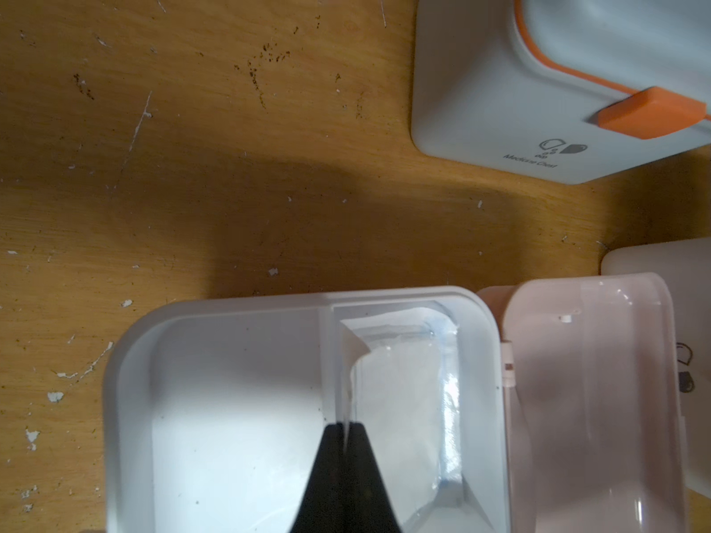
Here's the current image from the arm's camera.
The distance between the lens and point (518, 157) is 0.258m.
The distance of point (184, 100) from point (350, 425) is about 0.240m.
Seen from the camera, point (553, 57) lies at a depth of 0.150m.
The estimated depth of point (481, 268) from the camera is 0.298m.
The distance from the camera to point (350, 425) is 0.090m.
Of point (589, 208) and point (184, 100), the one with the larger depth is point (589, 208).
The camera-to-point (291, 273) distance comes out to 0.238m.
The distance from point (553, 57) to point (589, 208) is 0.258m.
